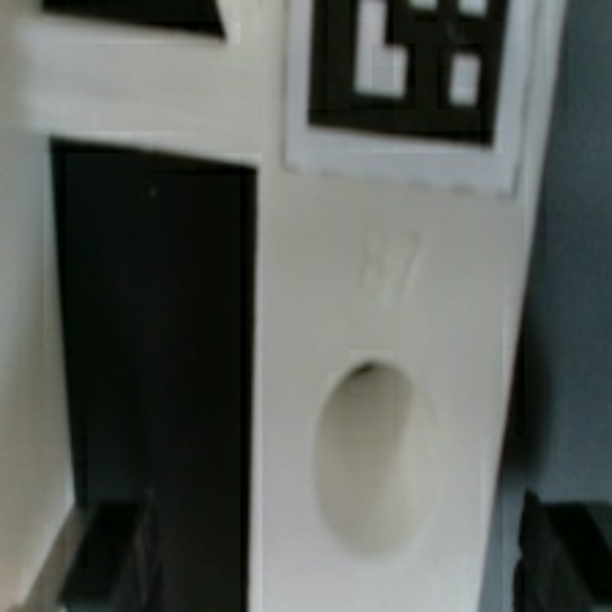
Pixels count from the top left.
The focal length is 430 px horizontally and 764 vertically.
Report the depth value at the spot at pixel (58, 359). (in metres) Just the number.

0.084

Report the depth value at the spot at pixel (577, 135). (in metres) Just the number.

0.075

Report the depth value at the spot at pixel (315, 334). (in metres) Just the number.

0.053

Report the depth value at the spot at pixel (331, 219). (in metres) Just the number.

0.050

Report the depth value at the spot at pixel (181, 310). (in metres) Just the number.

0.082

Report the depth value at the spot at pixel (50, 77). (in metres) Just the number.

0.056

